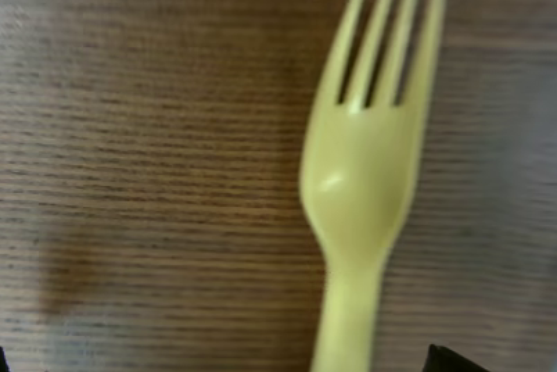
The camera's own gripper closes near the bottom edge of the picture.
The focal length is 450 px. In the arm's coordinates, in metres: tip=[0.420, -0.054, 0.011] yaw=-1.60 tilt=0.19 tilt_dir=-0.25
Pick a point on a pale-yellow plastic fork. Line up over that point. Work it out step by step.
Pale-yellow plastic fork: pixel (365, 133)
Where the gripper would land: (209, 318)
Error right in the image ≈ 0.034 m
Error up in the image ≈ 0.047 m
Image right, in the arm's axes = (cos(yaw), sin(yaw)) = (cos(-1.60), sin(-1.60)) = (-0.029, -1.000)
Image up, in the arm's axes = (-sin(yaw), cos(yaw)) = (1.000, -0.029)
Move = error right · image right + error up · image up = 0.034 · (-0.029, -1.000) + 0.047 · (1.000, -0.029) = (0.046, -0.035) m
Target = tip + move = (0.420, -0.054) + (0.046, -0.035) = (0.466, -0.089) m
Length of the move = √(0.046² + (-0.035)²) = 0.058 m
Already lined up (within 0.02 m)? 0.058 ≥ 0.02, so no
